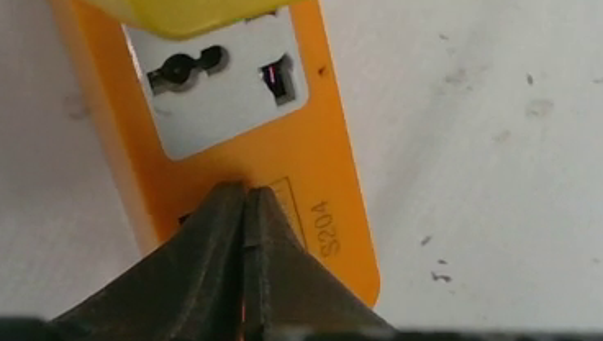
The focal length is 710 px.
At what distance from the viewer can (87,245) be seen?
0.175m

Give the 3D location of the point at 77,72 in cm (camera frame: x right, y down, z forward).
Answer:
(-4.9, -2.1, 15.2)

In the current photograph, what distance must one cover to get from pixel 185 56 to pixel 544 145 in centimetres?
14.7

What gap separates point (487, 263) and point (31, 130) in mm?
154

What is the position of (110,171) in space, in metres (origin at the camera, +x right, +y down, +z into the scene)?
(-0.046, 0.000, 0.170)

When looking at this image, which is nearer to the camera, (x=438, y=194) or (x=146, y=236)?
(x=146, y=236)

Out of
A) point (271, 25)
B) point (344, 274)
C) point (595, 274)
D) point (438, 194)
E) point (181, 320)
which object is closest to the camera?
point (181, 320)

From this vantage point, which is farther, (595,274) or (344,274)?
(595,274)

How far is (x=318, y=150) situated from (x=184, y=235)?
0.051m

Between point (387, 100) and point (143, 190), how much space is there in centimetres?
8.7

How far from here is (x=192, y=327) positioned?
0.077 m

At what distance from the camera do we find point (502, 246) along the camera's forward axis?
24.2 cm

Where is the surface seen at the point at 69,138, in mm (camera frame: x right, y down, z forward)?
(-54, -8, 163)

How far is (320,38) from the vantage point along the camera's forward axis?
143mm

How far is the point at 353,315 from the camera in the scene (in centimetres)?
8.3

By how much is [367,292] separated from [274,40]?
7.1cm

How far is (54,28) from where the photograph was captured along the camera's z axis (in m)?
0.153

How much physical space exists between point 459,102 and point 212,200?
0.109 meters

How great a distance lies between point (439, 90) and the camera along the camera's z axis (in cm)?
20.8

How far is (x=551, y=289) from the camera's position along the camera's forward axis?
262 mm

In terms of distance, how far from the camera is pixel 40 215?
0.166 metres

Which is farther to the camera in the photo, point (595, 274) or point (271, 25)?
point (595, 274)

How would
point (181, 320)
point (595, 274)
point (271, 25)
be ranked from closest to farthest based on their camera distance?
point (181, 320) → point (271, 25) → point (595, 274)
